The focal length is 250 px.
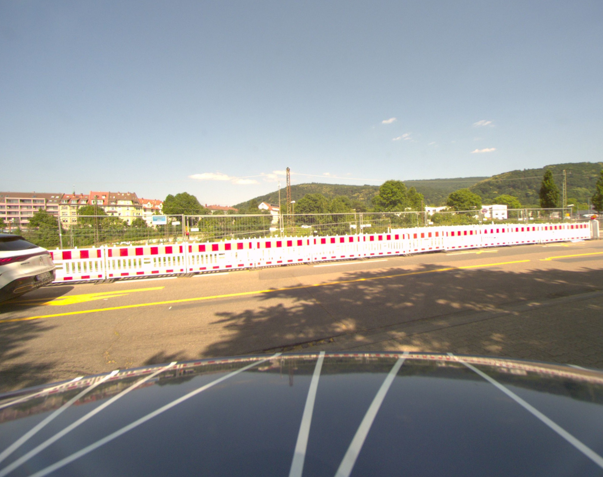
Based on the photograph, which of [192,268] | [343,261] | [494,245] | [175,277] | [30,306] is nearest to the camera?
[30,306]

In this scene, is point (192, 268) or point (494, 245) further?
point (494, 245)

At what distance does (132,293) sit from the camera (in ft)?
24.4

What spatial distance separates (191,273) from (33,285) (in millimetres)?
3350

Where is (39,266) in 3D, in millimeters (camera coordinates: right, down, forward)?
(-5815, 612, 6133)

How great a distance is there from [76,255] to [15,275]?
2786mm

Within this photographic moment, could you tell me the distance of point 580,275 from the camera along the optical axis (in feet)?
21.3

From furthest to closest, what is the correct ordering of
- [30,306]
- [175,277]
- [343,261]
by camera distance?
[343,261] > [175,277] > [30,306]

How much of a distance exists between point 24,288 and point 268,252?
5.92 metres

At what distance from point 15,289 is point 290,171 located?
109ft

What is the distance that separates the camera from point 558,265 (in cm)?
764

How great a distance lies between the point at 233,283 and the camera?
799 centimetres

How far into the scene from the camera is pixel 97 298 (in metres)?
7.06

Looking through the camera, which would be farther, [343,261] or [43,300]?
[343,261]

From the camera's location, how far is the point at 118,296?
7.08 meters

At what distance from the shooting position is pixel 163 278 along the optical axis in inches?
323

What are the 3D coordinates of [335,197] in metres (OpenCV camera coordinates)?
(4.00, -4.74, 28.19)

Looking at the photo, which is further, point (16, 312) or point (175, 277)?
point (175, 277)

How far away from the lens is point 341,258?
9885 millimetres

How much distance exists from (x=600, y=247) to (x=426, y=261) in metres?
9.37

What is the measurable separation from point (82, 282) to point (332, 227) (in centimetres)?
2189

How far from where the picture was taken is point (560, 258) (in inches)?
344

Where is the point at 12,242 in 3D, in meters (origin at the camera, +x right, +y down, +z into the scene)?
(-6.18, 0.08, 5.94)
